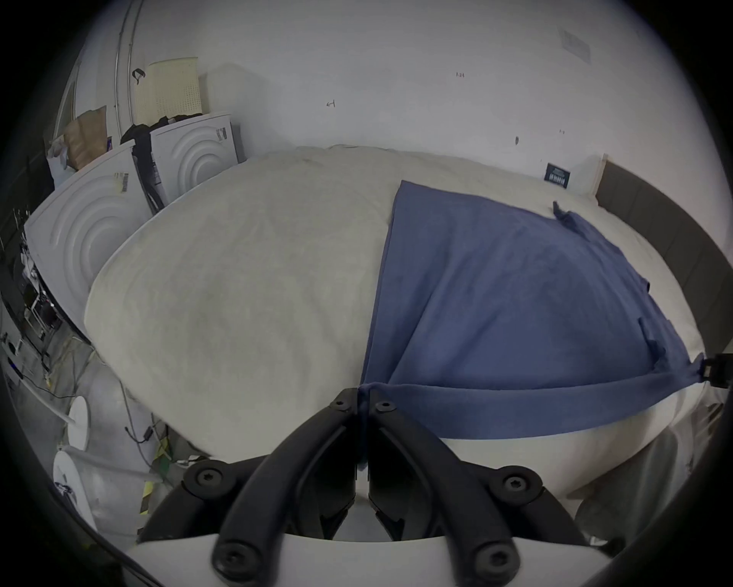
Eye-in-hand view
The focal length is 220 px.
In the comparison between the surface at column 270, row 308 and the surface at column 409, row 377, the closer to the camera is the surface at column 409, row 377.
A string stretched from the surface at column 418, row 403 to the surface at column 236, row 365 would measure 152 mm.
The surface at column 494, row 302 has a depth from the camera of 202 mm.
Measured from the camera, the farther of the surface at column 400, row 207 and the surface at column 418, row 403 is the surface at column 400, row 207.
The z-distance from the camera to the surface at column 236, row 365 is 163 mm.
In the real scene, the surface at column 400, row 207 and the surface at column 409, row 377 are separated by 282 mm, point to point.
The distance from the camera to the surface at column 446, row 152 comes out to 909 mm.
